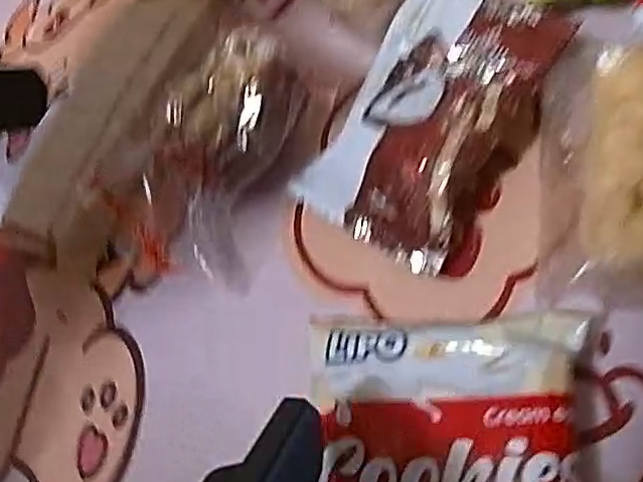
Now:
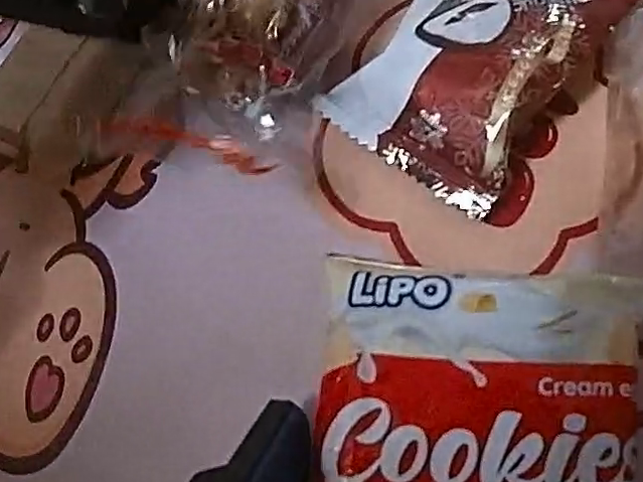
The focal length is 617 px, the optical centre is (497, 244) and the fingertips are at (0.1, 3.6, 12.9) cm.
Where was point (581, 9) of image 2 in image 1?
[507, 72]
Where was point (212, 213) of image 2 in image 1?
[213, 292]
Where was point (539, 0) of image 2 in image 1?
[469, 69]
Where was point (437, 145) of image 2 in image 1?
[390, 216]
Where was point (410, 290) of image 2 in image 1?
[374, 344]
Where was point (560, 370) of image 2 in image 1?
[502, 402]
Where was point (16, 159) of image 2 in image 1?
[45, 257]
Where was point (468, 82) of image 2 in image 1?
[410, 156]
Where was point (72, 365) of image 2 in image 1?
[113, 429]
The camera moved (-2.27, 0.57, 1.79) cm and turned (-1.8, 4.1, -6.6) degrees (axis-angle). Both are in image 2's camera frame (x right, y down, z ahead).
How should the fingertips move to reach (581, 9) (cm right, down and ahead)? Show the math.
Match in image 1: (507, 72)
Lens distortion: large, but it mostly cancels out here
With the camera's turn undone = (507, 72) rotated by (1.8, -4.1, 6.6) degrees = (484, 51)
Shift in x = 484 - 581 = -97 px
Pixels from centre = 484 - 497 = -13 px
Depth = (focal length · move right - pixels from centre · move ahead) / shift = (617 · (-2.27) - (-13) · 1.79) / (-97) = (-1400.59 - (-23.27)) / (-97) = -1377.32 / (-97) = 14.2 cm
Right of the camera ≈ 2.0 cm
Down from the camera ≈ -5.7 cm
Offset = (right, down, depth) - fingertips = (2.0, -5.7, 14.2) - (0.1, 3.6, 12.9) = (1.9, -9.3, 1.3) cm
Between the fingers? no
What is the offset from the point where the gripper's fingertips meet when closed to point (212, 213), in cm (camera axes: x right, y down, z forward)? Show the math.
Match in image 1: (213, 292)
Lens distortion: too large to triangulate
Depth by eye ≈ 13.6 cm
Right of the camera ≈ -6.8 cm
Down from the camera ≈ -0.7 cm
Offset = (right, down, depth) - fingertips = (-6.8, -0.7, 13.6) - (0.1, 3.6, 12.9) = (-6.9, -4.3, 0.7) cm
Between the fingers? no
